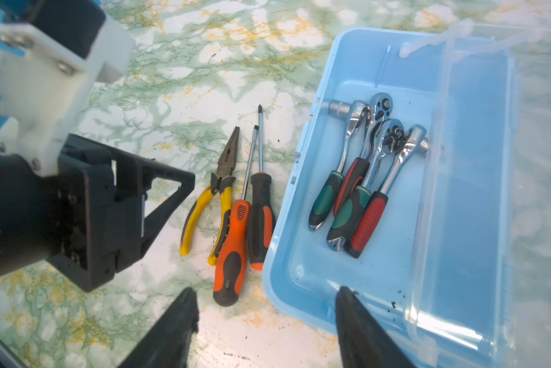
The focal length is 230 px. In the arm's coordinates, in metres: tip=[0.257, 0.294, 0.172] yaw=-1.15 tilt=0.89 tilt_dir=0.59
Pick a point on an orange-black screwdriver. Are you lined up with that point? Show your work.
Orange-black screwdriver: pixel (231, 260)
Going straight down, the gripper lands at: (291, 284)
Error right in the picture ~ -0.058 m
Error up in the picture ~ 0.020 m
Picture right, in the arm's axes = (cos(yaw), sin(yaw)) = (cos(-1.15), sin(-1.15)) = (0.408, -0.913)
Picture up, in the arm's axes = (-sin(yaw), cos(yaw)) = (0.913, 0.408)
Move = error right * picture right + error up * picture up = -0.058 * (0.408, -0.913) + 0.020 * (0.913, 0.408) = (-0.005, 0.061) m
Goal = tip + move = (0.257, 0.294) + (-0.005, 0.061) = (0.252, 0.355) m
Length of the move = sqrt((-0.005)**2 + 0.061**2) = 0.061 m
Lined up (within 0.02 m)? 0.061 >= 0.02, so no
